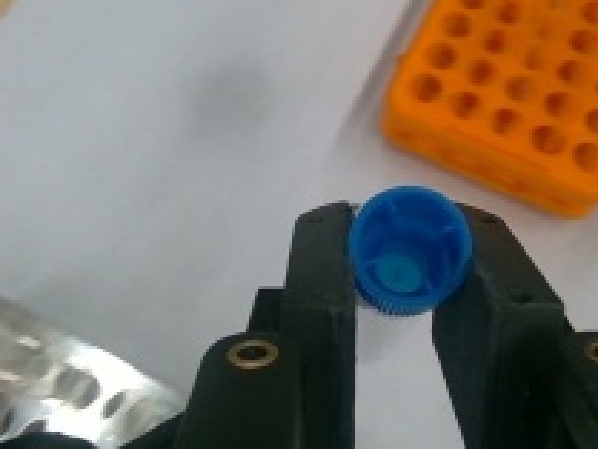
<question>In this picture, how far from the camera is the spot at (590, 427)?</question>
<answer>It's about 0.061 m away.</answer>
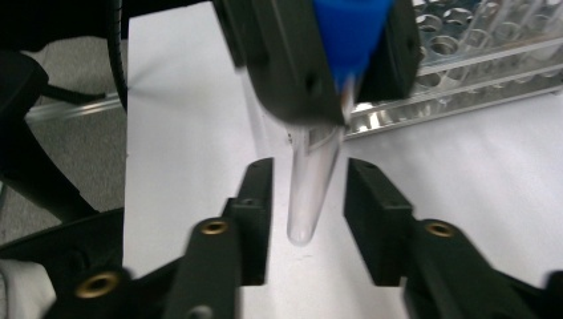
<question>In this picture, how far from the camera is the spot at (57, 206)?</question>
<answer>It's about 0.438 m away.</answer>
